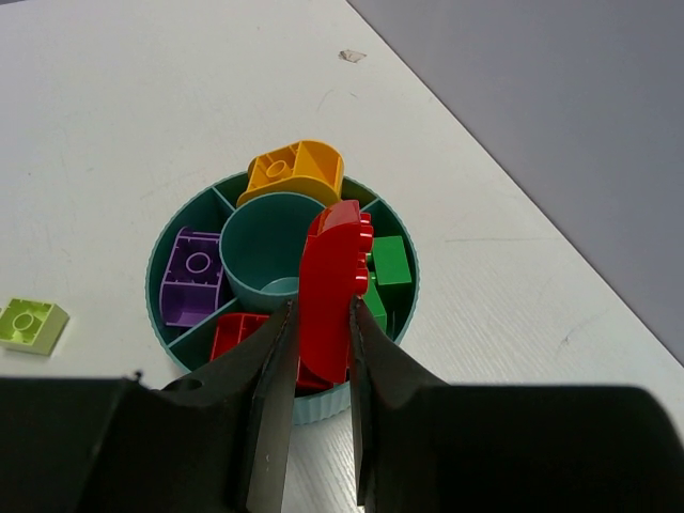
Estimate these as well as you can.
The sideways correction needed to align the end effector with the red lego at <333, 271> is 0.3 cm to the right.
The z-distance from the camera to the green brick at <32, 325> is 28.3 cm.
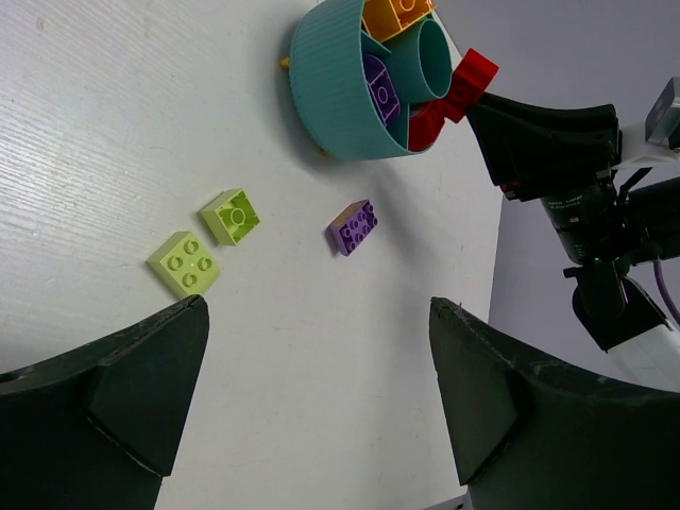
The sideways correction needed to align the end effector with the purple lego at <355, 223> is 2.8 cm to the right.
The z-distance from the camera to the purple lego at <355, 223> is 43.2 cm.
